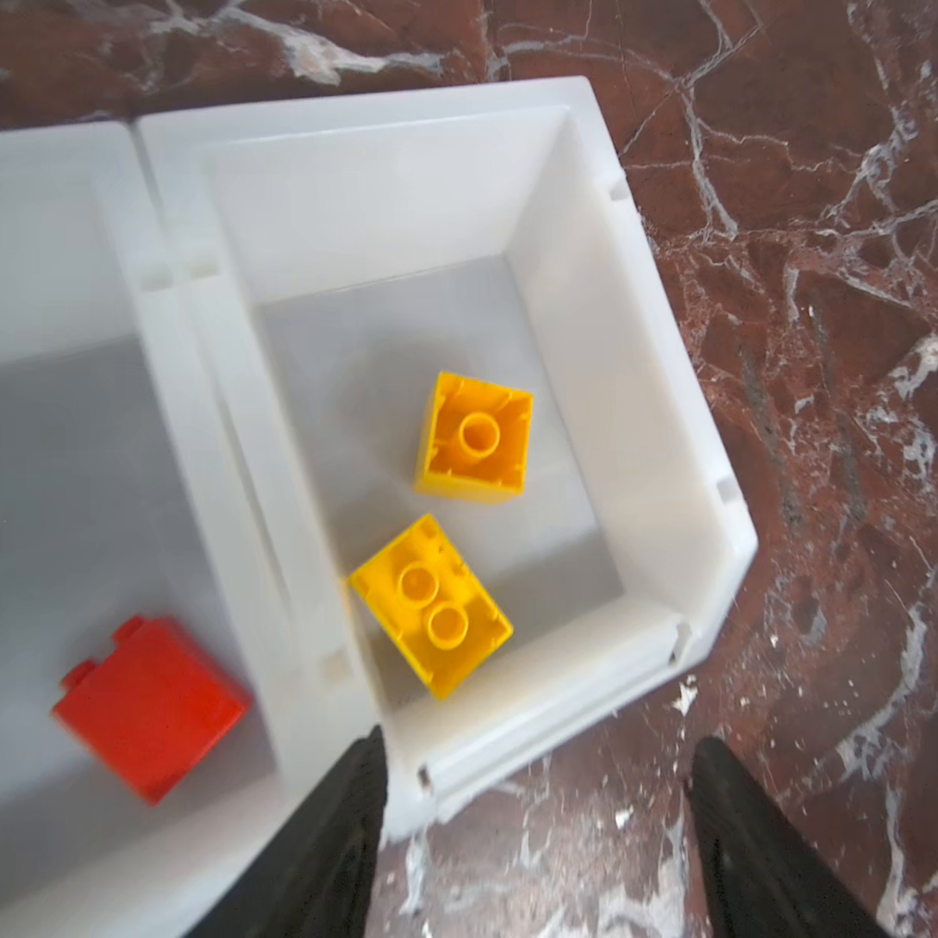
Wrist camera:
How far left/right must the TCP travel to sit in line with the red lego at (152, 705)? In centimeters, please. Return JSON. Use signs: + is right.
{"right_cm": -10.9}
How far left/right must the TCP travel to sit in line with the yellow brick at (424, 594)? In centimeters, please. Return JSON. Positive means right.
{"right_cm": -3.5}
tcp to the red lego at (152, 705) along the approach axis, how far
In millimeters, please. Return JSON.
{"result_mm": 47}
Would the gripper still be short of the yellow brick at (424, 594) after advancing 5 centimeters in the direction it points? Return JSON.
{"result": true}
